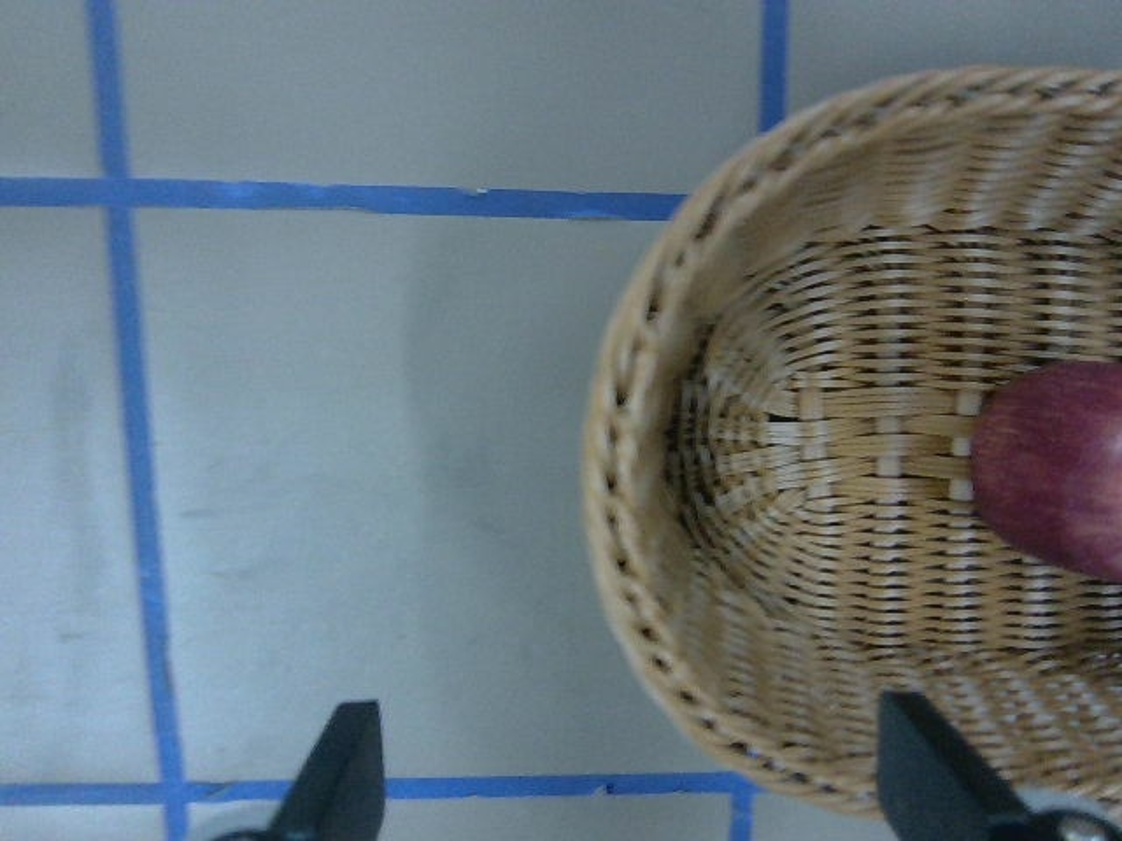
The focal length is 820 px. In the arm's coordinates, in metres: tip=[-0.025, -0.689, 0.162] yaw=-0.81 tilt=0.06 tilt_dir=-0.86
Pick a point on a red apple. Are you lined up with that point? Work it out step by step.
Red apple: at (1045, 447)
Going straight down, the gripper lands at: (571, 521)
Offset right in the image ~ 0.151 m
Offset up in the image ~ 0.033 m
Image right, in the arm's axes = (cos(yaw), sin(yaw)) = (cos(-0.81), sin(-0.81)) = (0.689, -0.724)
Image up, in the arm's axes = (-sin(yaw), cos(yaw)) = (0.724, 0.689)
Move = offset right * image right + offset up * image up = 0.151 * (0.689, -0.724) + 0.033 * (0.724, 0.689) = (0.128, -0.087) m
Target = tip + move = (-0.025, -0.689) + (0.128, -0.087) = (0.103, -0.776) m
Distance to move = sqrt(0.128**2 + (-0.087)**2) = 0.155 m
Lined up (within 0.02 m)? 0.155 >= 0.02, so no
